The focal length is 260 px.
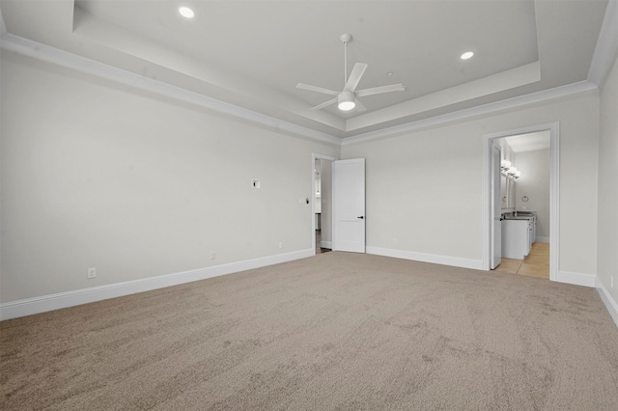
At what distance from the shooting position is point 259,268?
15.5 ft

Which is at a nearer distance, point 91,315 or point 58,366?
point 58,366

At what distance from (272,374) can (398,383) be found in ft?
2.76

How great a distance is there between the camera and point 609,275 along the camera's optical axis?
289cm

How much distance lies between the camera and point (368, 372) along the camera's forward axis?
1.81 m

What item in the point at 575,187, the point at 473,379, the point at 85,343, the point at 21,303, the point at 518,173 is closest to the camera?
the point at 473,379

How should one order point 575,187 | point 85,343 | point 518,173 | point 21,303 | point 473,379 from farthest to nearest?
point 518,173 > point 575,187 > point 21,303 > point 85,343 > point 473,379

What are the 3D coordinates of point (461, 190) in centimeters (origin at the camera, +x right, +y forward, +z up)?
(283, 482, 28)

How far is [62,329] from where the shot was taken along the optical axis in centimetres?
244

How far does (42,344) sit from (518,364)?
149 inches

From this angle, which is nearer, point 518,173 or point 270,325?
point 270,325

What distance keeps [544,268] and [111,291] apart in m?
6.91

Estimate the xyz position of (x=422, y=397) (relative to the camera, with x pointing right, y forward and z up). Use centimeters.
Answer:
(69, 157, -117)

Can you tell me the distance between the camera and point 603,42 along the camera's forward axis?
8.67ft

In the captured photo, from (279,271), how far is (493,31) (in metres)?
4.35

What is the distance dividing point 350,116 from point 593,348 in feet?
16.5

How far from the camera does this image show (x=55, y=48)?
111 inches

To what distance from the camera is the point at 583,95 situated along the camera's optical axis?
143 inches

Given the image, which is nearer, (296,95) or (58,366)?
(58,366)

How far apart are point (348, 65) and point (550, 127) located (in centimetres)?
319

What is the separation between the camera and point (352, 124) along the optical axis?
5836 mm

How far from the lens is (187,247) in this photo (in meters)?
3.94

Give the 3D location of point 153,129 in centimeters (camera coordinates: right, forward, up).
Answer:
(-216, 359, 105)
